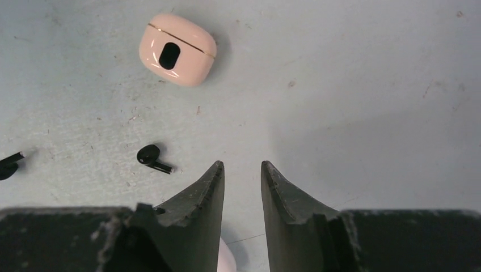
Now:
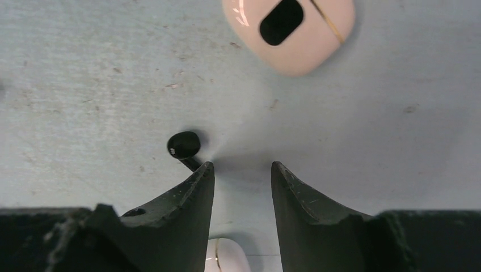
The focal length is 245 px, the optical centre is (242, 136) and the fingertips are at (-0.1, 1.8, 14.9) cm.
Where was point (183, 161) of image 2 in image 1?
[154, 167]
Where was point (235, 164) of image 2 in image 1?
[190, 161]
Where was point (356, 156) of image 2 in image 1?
[273, 129]
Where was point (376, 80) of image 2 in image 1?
[258, 73]
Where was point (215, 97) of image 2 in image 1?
[160, 117]
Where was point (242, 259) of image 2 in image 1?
[225, 249]
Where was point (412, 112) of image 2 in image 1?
[294, 85]
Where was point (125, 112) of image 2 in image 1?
[109, 145]
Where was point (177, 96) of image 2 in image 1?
[137, 123]
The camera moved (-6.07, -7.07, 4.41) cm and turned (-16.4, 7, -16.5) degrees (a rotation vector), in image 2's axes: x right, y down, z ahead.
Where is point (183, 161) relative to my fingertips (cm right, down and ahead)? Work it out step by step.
Match in image 1: (154, 167)
Lens distortion: small
With the camera's turn undone = (154, 167) rotated by (16.4, -7, 16.5) degrees = (121, 64)
Disparity in y = 64 - 161 = -97 px
Pixels from centre = 64 - 136 = -72 px
Depth = (focal length * move down - pixels from centre * move ahead) / disparity = (245 * (-7.07) - (-72) * 4.41) / (-97) = (-1732.15 - (-317.52)) / (-97) = -1414.63 / (-97) = 14.6 cm
Right of the camera = (x - centre x) * depth / focal length = (183 - 242) * 14.6 / 245 = -3.5 cm
Down from the camera = (y - centre y) * depth / focal length = (161 - 136) * 14.6 / 245 = 1.5 cm
From the fingertips = (right, down, depth) - fingertips = (-3.5, 1.5, 14.6) - (-0.1, 1.8, 14.9) = (-3.4, -0.3, -0.3) cm
Would the fingertips close on that exact spot? maybe
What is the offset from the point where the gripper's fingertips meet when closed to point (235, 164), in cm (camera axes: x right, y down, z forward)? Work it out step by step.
Match in image 1: (190, 161)
Lens distortion: small
With the camera's turn undone = (190, 161) rotated by (16.4, -7, 16.5) degrees = (162, 69)
Disparity in y = 69 - 164 = -95 px
Pixels from centre = 69 - 136 = -67 px
Depth = (focal length * move down - pixels from centre * move ahead) / disparity = (245 * (-7.07) - (-67) * 4.41) / (-95) = (-1732.15 - (-295.47)) / (-95) = -1436.68 / (-95) = 15.1 cm
Right of the camera = (x - centre x) * depth / focal length = (235 - 242) * 15.1 / 245 = -0.4 cm
Down from the camera = (y - centre y) * depth / focal length = (164 - 136) * 15.1 / 245 = 1.7 cm
From the fingertips = (right, down, depth) - fingertips = (-0.4, 1.7, 15.1) - (-0.1, 1.8, 14.9) = (-0.3, -0.1, 0.2) cm
Would the fingertips close on that exact spot? yes
